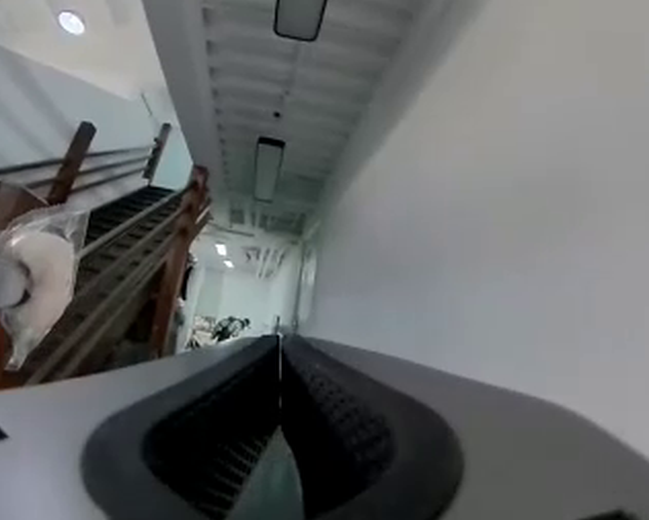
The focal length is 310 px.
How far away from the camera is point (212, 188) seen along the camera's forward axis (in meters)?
3.42

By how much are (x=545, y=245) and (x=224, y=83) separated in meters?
2.09

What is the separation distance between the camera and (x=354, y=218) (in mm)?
2001

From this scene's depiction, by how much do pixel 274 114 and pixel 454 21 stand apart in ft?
5.23

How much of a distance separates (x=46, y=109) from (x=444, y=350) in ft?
12.50

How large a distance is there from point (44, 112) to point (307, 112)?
9.041ft

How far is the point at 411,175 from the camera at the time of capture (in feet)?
3.99

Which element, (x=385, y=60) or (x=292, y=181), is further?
(x=292, y=181)

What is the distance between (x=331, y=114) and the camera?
2.13 metres

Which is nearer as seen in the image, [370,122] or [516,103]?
[516,103]

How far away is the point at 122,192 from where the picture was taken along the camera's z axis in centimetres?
395.2

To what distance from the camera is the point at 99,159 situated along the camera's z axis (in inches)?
129.28

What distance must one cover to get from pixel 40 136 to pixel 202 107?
2.09 metres

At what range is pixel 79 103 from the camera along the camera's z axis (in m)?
2.56

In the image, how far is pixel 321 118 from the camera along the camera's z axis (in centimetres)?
218.3

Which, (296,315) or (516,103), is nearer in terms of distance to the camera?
(516,103)

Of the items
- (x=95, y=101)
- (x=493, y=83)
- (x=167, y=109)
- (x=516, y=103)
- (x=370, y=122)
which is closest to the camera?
(x=516, y=103)

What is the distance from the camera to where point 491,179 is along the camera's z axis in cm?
72.5

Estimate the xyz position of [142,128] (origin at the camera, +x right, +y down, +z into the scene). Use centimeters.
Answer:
(-271.6, -188.4, 384.7)

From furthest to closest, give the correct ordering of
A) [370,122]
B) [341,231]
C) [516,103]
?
[341,231] > [370,122] > [516,103]

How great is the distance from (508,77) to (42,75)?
366.7 centimetres

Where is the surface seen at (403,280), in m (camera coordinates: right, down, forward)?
(0.297, 0.081, 1.188)

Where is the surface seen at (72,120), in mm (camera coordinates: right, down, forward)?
(-2870, -1474, 2599)
